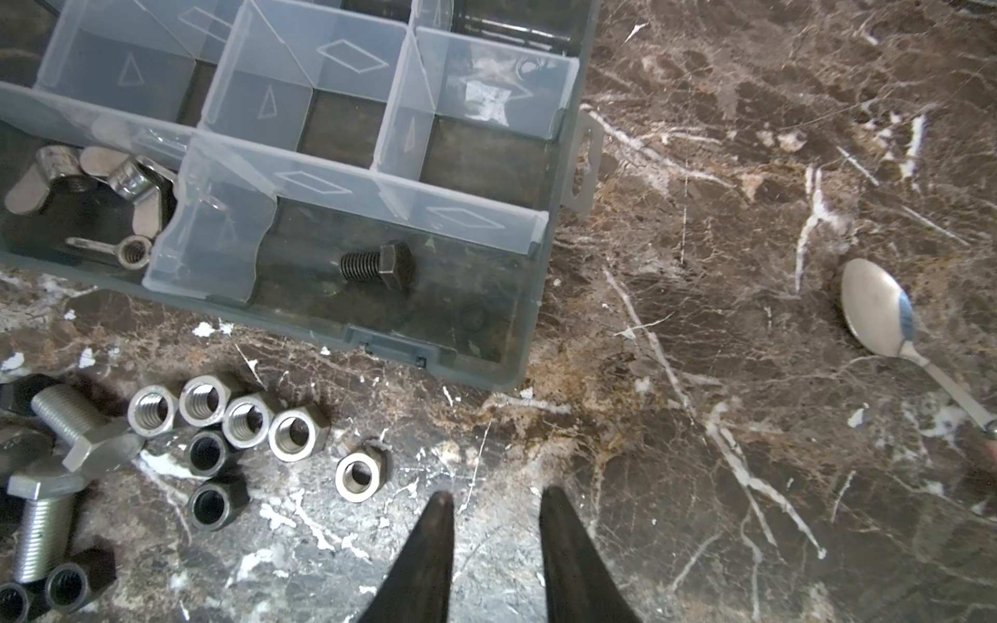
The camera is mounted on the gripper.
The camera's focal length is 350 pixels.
Q1. Suppose the picture is rotated 270 degrees clockwise. Is the spoon at [884, 318] then in the bottom or top half?
A1. top

Q2. What sign is the spoon at [884, 318]'s horizontal offset from centre if leftward counts as positive, negative or positive?
A2. negative

Q3. Taking the dark screw at [378, 266] as zero, is the gripper's sideways error toward the camera's right or left?
A3. right

Q4. To line up the gripper with the dark screw at [378, 266], which way, left or right, should the gripper be moved in the camera's view?
A4. left

